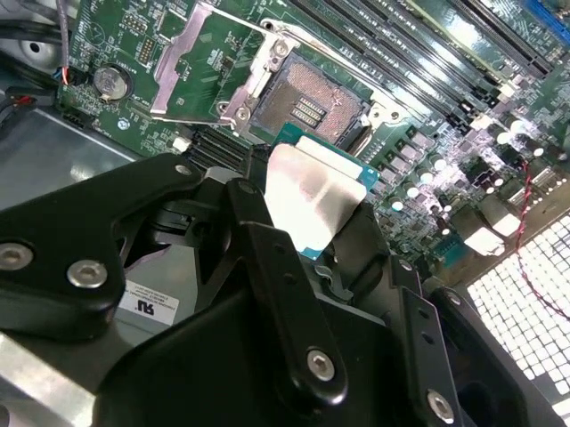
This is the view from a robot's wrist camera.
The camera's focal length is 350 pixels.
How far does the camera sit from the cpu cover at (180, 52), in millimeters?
~160 mm
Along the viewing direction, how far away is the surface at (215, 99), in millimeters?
~224 mm
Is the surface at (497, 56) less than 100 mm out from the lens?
No
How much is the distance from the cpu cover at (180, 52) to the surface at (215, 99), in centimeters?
~6.4 cm
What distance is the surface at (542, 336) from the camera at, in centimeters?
~19.7 cm
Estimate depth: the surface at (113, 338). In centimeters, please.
~6.5 cm
